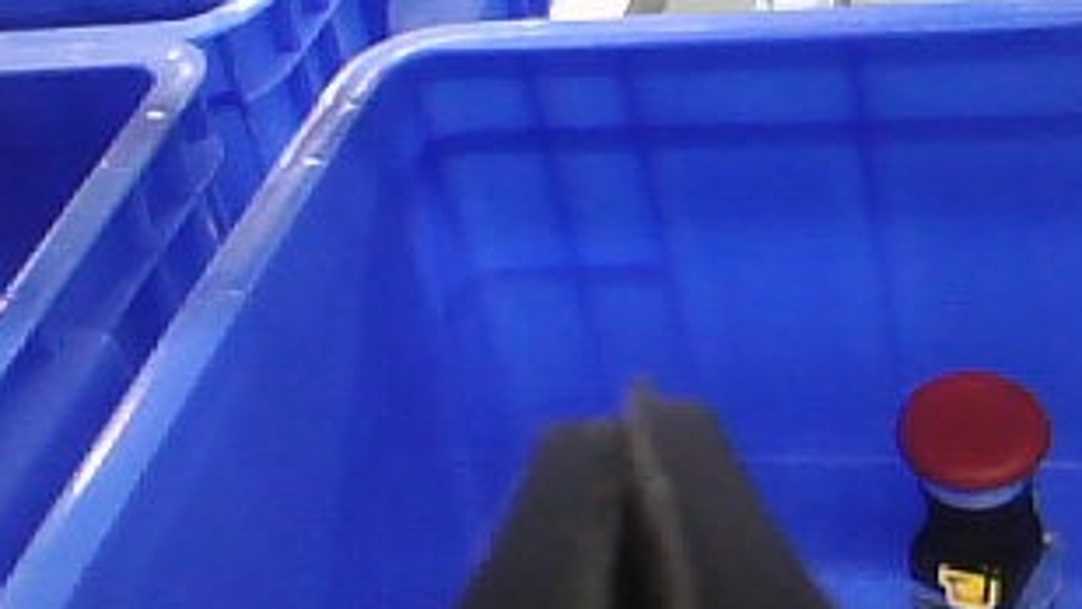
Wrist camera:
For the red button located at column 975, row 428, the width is 3.7 cm.
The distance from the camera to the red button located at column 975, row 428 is 43.8 cm.
